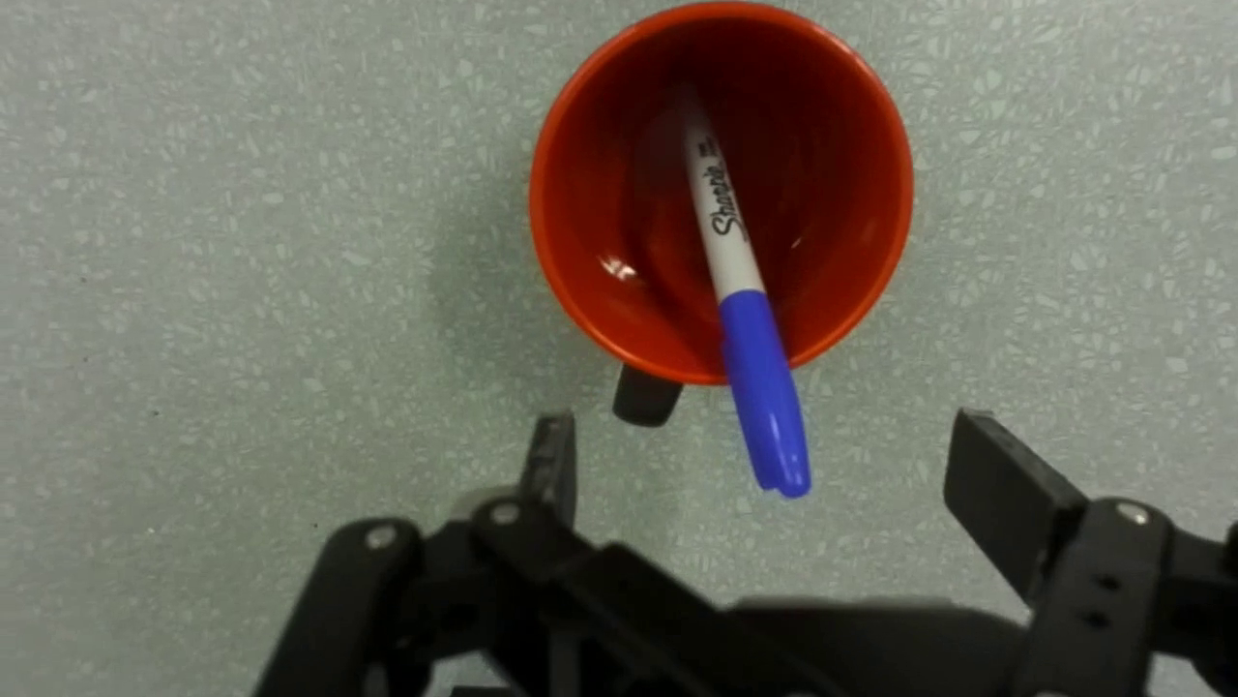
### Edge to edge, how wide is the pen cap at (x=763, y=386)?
~0.6 inches

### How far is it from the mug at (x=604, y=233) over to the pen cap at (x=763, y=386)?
~3.4 inches

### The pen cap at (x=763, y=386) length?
~2.0 inches

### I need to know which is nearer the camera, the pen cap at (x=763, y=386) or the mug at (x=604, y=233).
The pen cap

